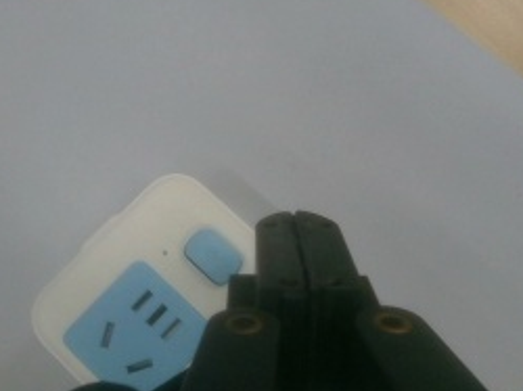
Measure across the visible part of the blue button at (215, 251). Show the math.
Actual span ≈ 1.3 cm
Edges: (198, 269), (226, 241)
Span in pixels = sqrt((226 - 198)^2 + (269 - 241)^2) = 40 px
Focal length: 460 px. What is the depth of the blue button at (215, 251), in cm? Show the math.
Depth = focal length * actual span / span in pixels = 460 * 1.3 / 40 = 14.9 cm
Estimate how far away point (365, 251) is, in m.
0.180
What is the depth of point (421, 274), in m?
0.180
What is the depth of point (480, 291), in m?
0.180
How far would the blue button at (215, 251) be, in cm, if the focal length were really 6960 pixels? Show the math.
Depth = focal length * actual span / span in pixels = 6960 * 1.3 / 40 = 226.2 cm
